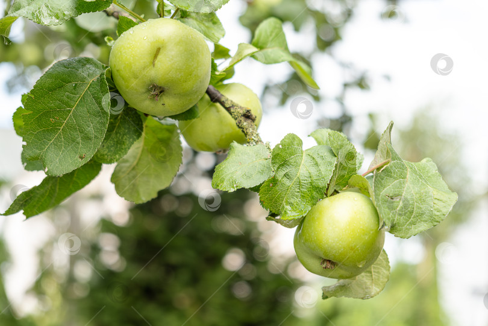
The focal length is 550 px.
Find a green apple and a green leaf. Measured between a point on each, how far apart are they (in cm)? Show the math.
Green apple: pixel (161, 66), depth ≈ 35.0 cm
Green leaf: pixel (67, 115), depth ≈ 34.6 cm
Gap across the image ≈ 6.7 cm
Depth gap = 35.0 − 34.6 = 0.4 cm
Distance = √(gap across the image² + depth gap²) = √(6.7² + 0.4²) = 6.7 cm
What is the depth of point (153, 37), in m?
0.34
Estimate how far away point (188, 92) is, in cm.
36.3
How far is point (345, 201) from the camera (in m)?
0.35
